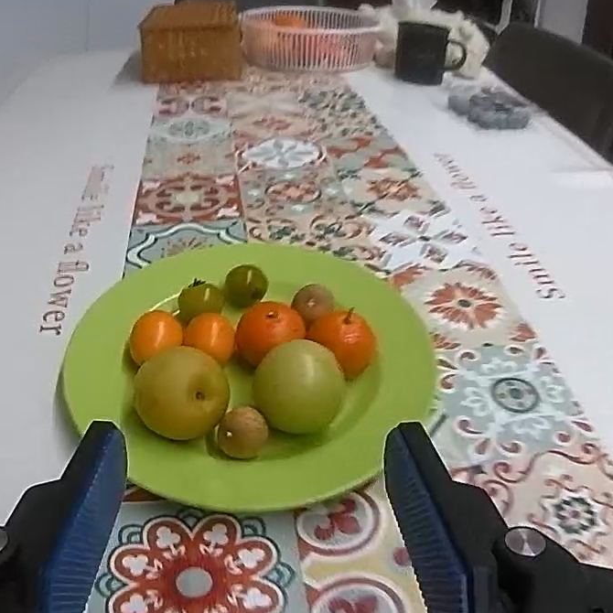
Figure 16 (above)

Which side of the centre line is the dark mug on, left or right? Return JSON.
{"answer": "right"}

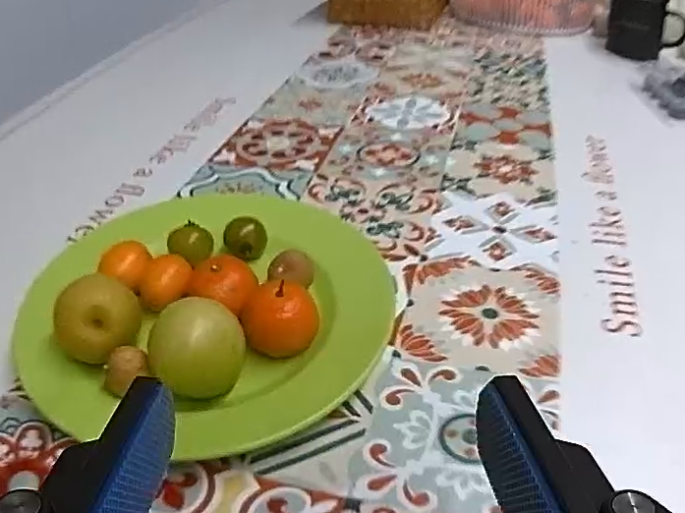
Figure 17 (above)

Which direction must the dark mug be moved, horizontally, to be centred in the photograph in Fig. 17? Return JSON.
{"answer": "left"}

